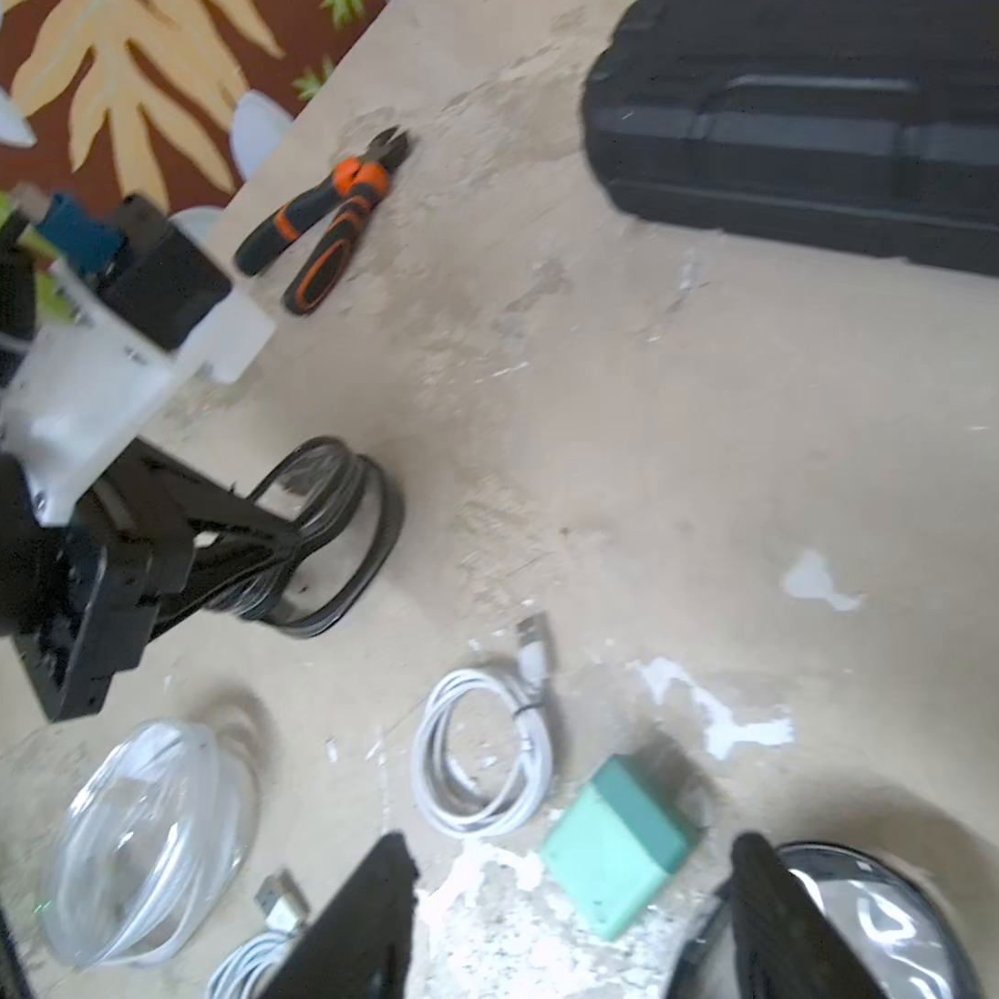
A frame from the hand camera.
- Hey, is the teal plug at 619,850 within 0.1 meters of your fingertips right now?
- Nope
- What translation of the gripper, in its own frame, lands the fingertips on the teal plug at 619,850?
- Right: 0.017 meters, down: 0.109 meters, forward: 0.085 meters
